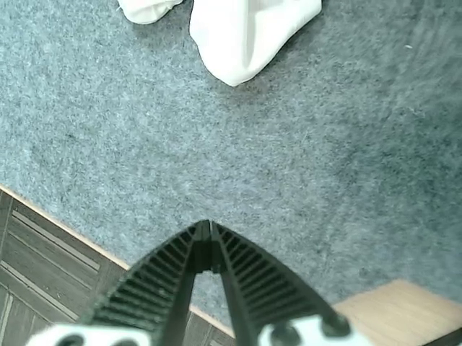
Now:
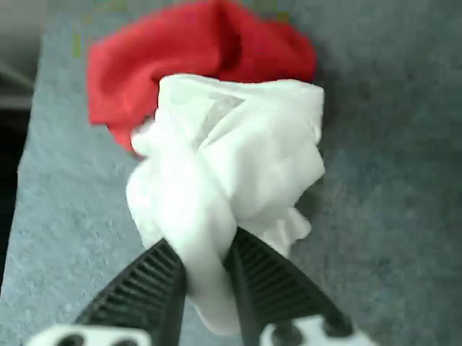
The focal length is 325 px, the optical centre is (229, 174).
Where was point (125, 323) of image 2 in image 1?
on the gripper
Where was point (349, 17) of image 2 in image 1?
out of view
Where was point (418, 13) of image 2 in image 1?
out of view
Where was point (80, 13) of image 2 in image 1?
out of view
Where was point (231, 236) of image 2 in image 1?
moved
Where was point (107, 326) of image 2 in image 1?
on the gripper
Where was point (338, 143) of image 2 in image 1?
out of view
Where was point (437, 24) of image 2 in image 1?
out of view
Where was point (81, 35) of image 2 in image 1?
out of view
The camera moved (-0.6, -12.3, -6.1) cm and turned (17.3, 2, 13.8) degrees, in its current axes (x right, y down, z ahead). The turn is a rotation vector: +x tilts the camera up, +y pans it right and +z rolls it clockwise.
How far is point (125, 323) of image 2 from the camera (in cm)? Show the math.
Same point in image 1: it moves with the camera, so can't triangulate
Depth by eye ≈ 7.9 cm
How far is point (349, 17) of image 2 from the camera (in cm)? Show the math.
Same point in image 1: out of view, so can't triangulate
Depth by eye ≈ 28.3 cm
